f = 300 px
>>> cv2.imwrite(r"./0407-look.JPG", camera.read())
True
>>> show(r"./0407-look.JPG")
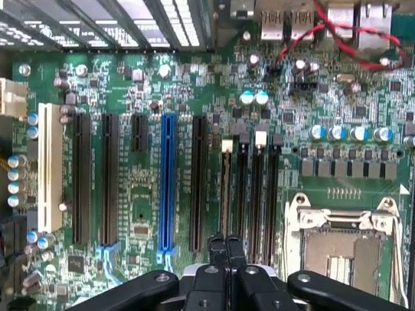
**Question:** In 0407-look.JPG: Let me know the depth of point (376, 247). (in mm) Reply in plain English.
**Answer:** The estimated depth of point (376, 247) from the camera is 196 mm.

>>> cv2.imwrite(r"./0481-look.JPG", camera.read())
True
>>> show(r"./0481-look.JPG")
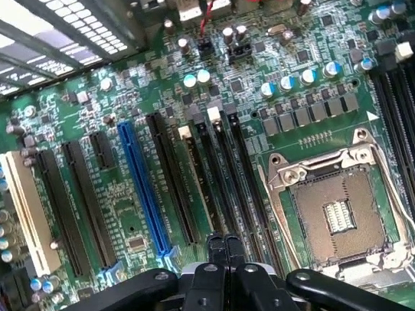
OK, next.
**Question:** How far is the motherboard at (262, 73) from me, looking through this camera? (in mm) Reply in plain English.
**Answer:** The camera is separated from the motherboard at (262, 73) by 197 mm.

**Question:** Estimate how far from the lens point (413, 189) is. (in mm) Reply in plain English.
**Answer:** Seen from the camera, point (413, 189) lies at a depth of 190 mm.

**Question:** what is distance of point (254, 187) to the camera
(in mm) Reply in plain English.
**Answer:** The range from the camera to point (254, 187) is 195 mm.

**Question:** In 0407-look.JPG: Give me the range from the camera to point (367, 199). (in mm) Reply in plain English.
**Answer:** The distance between the camera and point (367, 199) comes out to 197 mm.

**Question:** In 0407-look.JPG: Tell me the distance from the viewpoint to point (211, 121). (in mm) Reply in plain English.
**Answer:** In camera coordinates, point (211, 121) has a depth of 203 mm.

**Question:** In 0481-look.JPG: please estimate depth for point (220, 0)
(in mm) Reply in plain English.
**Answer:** Point (220, 0) is at a depth of 181 mm.

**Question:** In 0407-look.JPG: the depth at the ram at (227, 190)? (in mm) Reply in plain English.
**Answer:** The distance between the camera and the ram at (227, 190) comes out to 200 mm.

